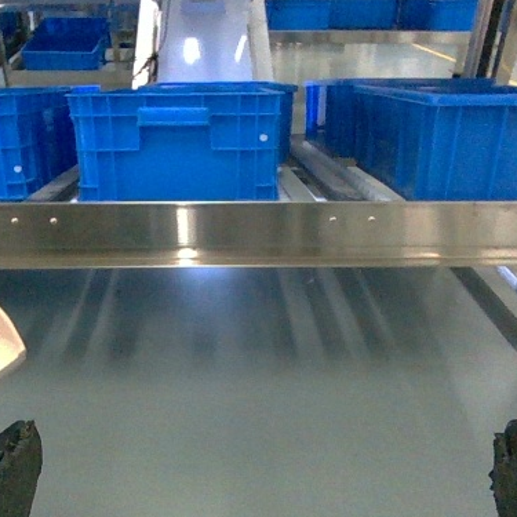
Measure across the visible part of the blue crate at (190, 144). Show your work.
True size ≈ 29.9 cm
Endpoints: (77, 144), (279, 144)
Apparent size = 279 - 77 = 202 px
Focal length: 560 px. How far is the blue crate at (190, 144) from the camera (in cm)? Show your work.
Depth = focal length · true size / apparent size = 560 · 29.9 / 202 = 82.9 cm
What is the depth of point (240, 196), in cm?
85.8
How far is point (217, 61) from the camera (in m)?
1.894
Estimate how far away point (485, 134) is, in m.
0.798
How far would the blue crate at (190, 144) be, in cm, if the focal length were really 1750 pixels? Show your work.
Depth = focal length · true size / apparent size = 1750 · 29.9 / 202 = 259.0 cm
